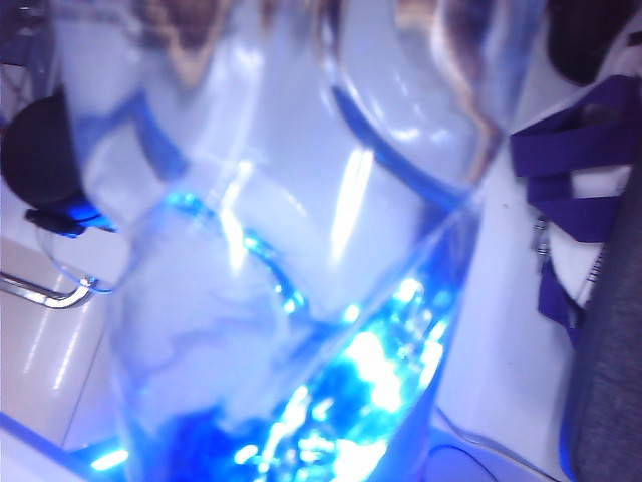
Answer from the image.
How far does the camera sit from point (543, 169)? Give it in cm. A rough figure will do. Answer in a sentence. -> Point (543, 169) appears at a camera distance of 36 cm.
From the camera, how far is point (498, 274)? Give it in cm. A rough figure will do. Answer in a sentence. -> Point (498, 274) lies at roughly 38 cm from the camera.
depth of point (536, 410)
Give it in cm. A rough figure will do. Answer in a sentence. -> In this image, the depth of point (536, 410) is roughly 36 cm.
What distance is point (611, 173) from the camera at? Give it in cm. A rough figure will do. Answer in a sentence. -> Measured from the camera, point (611, 173) is 33 cm away.
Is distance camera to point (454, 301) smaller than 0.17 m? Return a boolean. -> False
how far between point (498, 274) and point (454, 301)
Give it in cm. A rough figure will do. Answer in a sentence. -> The estimated distance from point (454, 301) to point (498, 274) is 5 cm.
